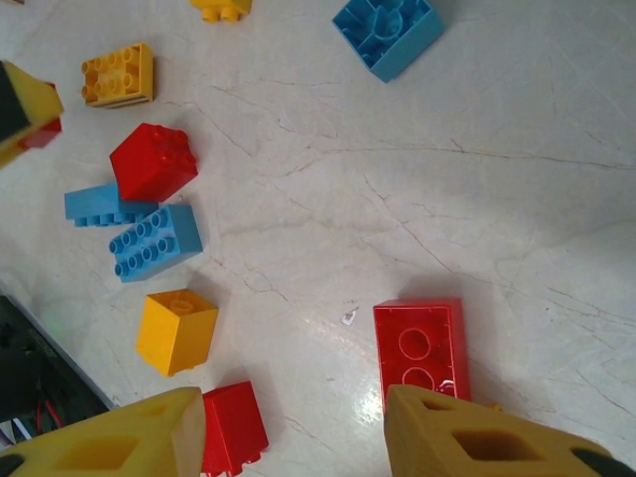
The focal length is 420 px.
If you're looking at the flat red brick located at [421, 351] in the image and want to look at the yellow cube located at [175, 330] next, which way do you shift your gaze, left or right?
left

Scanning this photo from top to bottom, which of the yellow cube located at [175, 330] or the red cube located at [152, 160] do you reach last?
the yellow cube

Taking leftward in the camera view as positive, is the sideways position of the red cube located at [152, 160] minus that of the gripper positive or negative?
positive

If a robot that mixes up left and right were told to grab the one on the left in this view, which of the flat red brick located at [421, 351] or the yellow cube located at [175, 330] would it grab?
the flat red brick

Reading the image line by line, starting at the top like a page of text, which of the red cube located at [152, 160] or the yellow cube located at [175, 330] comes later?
the yellow cube

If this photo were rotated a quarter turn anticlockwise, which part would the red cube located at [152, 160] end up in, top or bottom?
bottom

